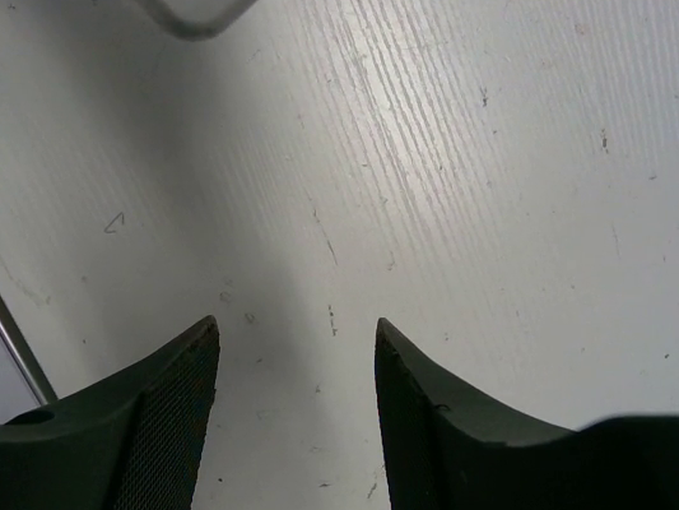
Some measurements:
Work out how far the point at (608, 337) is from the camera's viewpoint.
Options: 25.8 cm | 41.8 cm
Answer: 25.8 cm
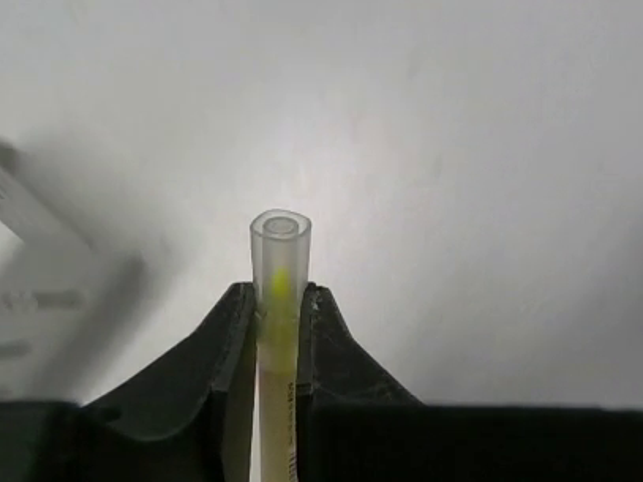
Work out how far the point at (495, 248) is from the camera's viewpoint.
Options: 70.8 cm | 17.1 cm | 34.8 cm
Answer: 34.8 cm
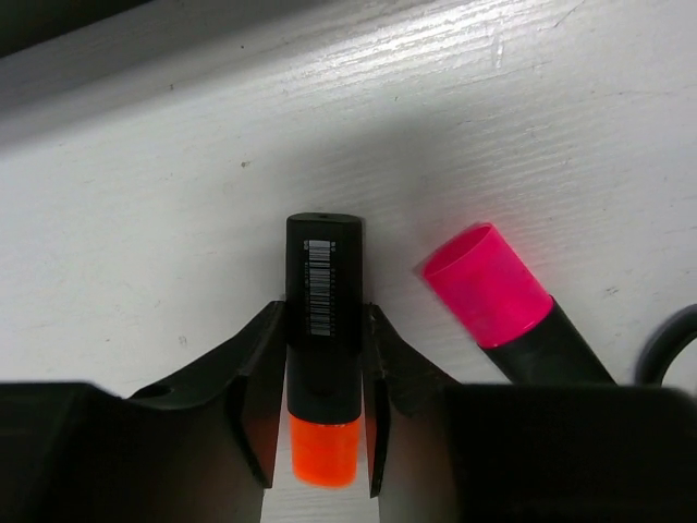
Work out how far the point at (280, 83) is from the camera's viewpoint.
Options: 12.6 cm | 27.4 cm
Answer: 12.6 cm
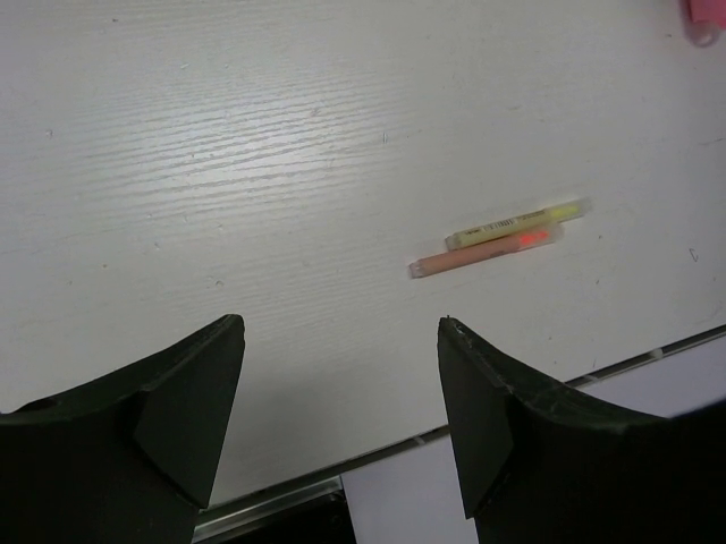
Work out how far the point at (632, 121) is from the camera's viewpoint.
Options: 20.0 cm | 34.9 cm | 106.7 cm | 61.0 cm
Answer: 34.9 cm
